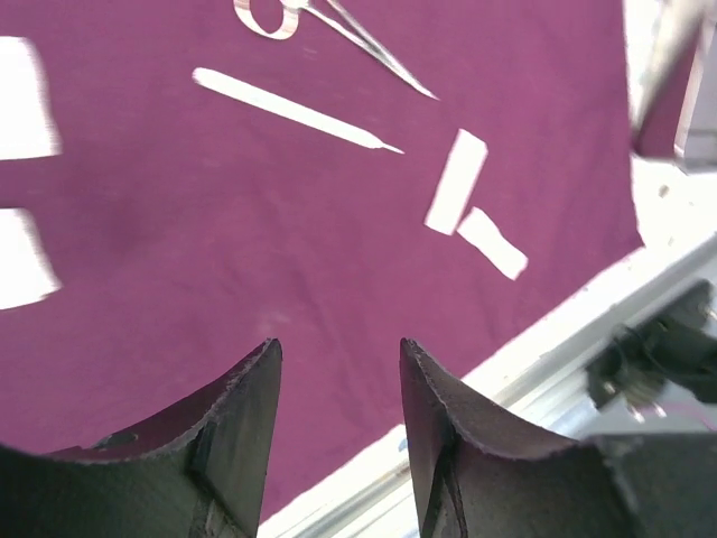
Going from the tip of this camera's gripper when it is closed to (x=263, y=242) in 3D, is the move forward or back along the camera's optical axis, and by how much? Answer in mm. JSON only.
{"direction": "forward", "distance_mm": 111}

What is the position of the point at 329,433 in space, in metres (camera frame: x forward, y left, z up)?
(0.324, 0.027, -0.119)

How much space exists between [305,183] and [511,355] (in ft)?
0.832

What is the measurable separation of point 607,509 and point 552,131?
1.152 ft

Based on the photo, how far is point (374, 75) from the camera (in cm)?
25.9

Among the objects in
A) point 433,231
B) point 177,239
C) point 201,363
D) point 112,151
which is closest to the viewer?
point 112,151

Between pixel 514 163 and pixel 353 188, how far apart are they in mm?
135

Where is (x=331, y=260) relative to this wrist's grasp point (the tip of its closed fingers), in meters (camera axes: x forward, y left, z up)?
(0.135, 0.014, 0.032)

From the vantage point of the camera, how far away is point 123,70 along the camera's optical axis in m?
0.204

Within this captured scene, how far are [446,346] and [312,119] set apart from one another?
0.668 feet

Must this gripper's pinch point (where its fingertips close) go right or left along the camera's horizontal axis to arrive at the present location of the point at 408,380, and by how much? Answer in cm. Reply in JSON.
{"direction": "right", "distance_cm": 2.0}

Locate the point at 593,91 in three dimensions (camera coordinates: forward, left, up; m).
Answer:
(0.342, -0.180, 0.143)

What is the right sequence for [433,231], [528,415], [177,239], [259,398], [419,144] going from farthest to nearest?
[528,415] → [433,231] → [419,144] → [177,239] → [259,398]

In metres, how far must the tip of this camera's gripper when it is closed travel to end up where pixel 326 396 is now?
0.178

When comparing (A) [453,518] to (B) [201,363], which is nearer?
(A) [453,518]

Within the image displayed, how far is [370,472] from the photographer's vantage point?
14.22 inches

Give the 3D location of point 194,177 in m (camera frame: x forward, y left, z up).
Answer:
(0.232, 0.091, 0.051)

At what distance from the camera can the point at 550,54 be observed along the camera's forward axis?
313 mm

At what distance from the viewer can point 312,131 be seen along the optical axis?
0.253m

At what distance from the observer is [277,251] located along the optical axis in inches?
10.42

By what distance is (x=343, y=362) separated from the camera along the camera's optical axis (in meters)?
0.311

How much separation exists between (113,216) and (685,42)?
1.472 ft

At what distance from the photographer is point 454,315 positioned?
346 millimetres

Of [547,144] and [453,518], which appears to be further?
[547,144]

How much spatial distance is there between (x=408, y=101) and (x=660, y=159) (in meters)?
0.242

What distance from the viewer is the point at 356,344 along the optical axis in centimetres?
31.2
